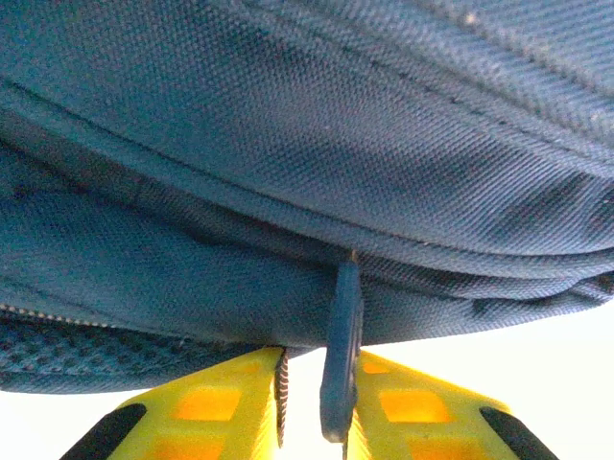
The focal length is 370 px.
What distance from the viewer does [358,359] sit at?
80mm

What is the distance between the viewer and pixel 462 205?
0.074 m

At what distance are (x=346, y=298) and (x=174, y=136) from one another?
4.6 cm

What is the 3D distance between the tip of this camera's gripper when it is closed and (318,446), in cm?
10.6

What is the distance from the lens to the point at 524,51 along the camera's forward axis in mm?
56

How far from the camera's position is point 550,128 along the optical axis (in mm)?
65

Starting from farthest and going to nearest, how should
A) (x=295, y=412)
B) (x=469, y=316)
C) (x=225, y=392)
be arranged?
1. (x=295, y=412)
2. (x=469, y=316)
3. (x=225, y=392)

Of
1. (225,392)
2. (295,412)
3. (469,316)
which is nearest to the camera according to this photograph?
(225,392)

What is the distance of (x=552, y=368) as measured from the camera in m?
0.164

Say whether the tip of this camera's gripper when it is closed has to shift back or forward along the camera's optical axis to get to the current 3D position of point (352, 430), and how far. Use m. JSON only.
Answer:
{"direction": "back", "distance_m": 0.029}

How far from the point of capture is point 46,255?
0.263 feet

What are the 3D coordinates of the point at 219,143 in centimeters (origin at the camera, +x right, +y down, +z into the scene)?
(-1.6, -1.6, 7.0)

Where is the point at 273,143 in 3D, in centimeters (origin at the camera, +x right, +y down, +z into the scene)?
(-0.6, -1.6, 7.0)

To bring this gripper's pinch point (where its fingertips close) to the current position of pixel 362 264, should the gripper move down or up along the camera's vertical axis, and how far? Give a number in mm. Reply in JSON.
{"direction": "up", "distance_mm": 26}

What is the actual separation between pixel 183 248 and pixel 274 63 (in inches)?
1.83

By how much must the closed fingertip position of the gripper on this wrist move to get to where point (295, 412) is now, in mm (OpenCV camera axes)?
(-7, 48, 73)

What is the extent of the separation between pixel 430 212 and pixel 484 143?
16mm

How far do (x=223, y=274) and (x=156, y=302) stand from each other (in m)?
0.016

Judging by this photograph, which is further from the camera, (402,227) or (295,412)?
(295,412)

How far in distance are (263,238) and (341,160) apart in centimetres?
2.6

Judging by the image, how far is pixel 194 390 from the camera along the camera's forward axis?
2.73 inches

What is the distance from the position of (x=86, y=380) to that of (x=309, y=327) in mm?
64

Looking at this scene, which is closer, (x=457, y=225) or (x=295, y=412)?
(x=457, y=225)

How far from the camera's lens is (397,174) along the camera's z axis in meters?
0.073

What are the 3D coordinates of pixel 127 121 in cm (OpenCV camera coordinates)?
(-3.4, -2.0, 6.9)

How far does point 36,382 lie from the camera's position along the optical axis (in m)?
0.098
